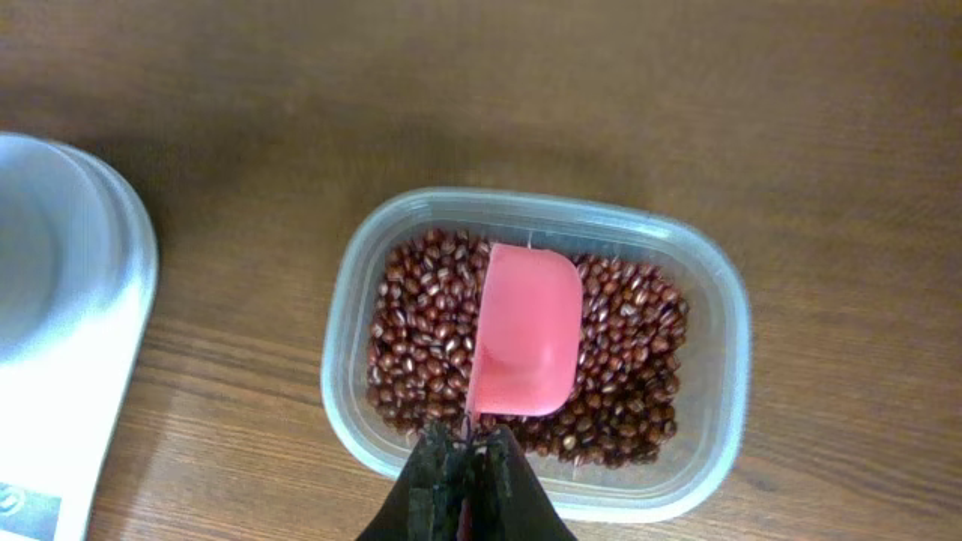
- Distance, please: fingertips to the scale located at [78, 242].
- Around 256 millimetres
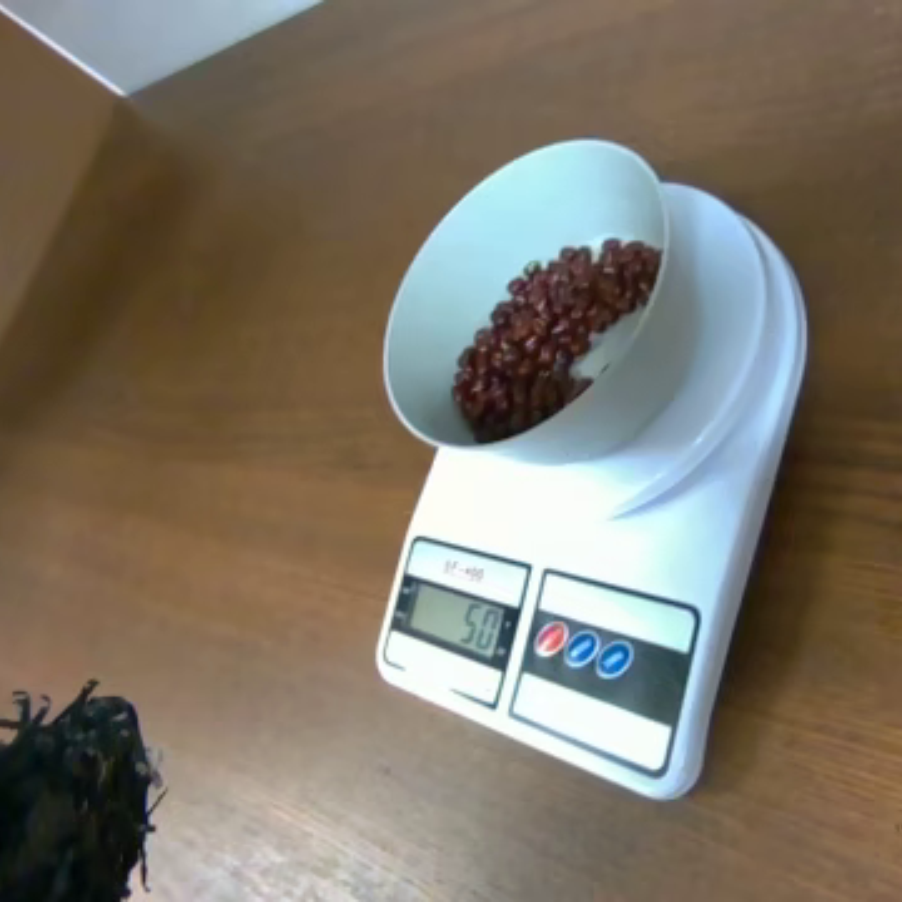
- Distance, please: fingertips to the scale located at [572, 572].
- Around 205 millimetres
